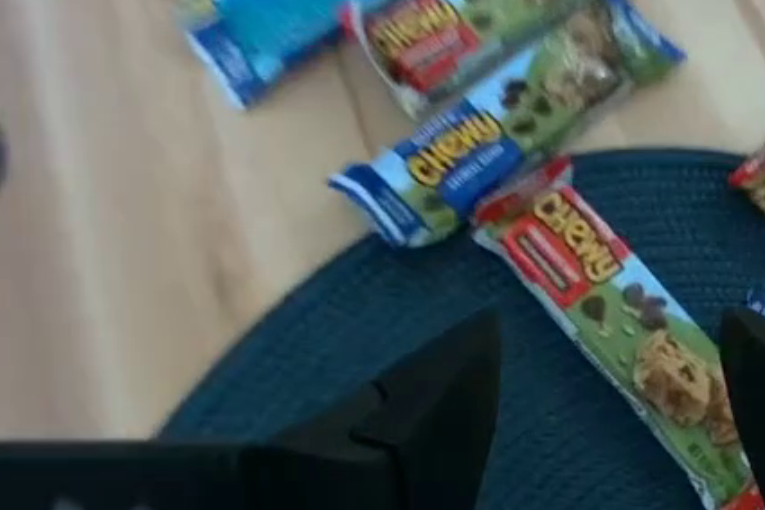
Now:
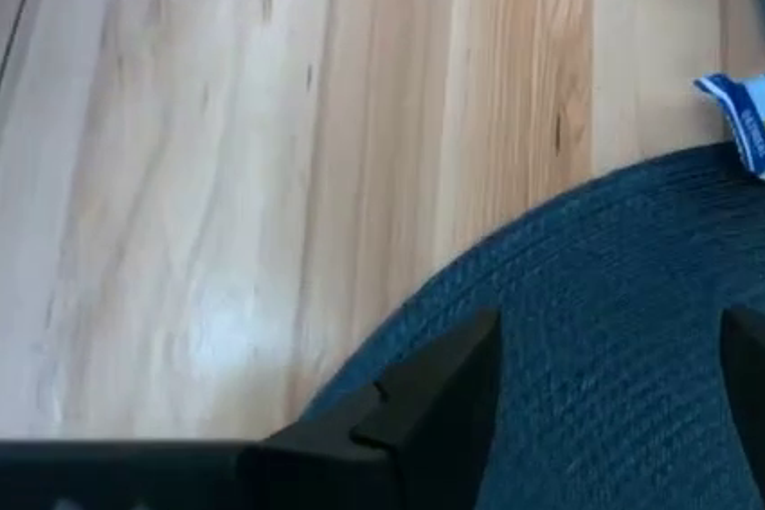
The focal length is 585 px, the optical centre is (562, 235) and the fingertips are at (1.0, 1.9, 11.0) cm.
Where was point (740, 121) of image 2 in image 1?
[376, 202]
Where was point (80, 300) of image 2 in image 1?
out of view
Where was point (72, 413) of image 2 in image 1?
out of view
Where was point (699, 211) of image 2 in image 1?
[392, 298]
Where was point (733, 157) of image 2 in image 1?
[380, 239]
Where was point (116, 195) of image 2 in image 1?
out of view
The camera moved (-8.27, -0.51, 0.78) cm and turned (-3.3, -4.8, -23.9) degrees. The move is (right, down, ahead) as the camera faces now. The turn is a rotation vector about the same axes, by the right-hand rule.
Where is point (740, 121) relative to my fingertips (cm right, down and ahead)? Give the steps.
In image 1: (376, 202)
Lens distortion: small
Corrected for the turn = (376, 202) rotated by (3.3, 4.8, 23.9) degrees = (462, 108)
Shift in x = 462 − 740 = -278 px
Pixels from centre = 462 − 562 = -100 px
Depth = (focal length × move right − pixels from centre × move ahead) ÷ shift = (585 × (-8.27) − (-100) × 0.78) ÷ (-278) = (-4837.95 − (-78)) ÷ (-278) = -4759.95 ÷ (-278) = 17.1 cm
Right of the camera = (x − centre x) × depth ÷ focal length = (740 − 562) × 17.1 ÷ 585 = 5.2 cm
Down from the camera = (y − centre y) × depth ÷ focal length = (121 − 235) × 17.1 ÷ 585 = -3.3 cm
From the fingertips = (right, down, depth) − fingertips = (5.2, -3.3, 17.1) − (1.0, 1.9, 11.0) = (4.2, -5.2, 6.1) cm
Would closing now pinch that exact spot? no
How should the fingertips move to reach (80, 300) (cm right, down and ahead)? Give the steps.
In image 1: out of view, so can't triangulate
Estimated depth ≈ 13.6 cm
Right of the camera ≈ -11.4 cm
Down from the camera ≈ 1.5 cm
From the fingertips = (right, down, depth) − fingertips = (-11.4, 1.5, 13.6) − (1.0, 1.9, 11.0) = (-12.4, -0.4, 2.6) cm
Would closing now pinch that exact spot? no
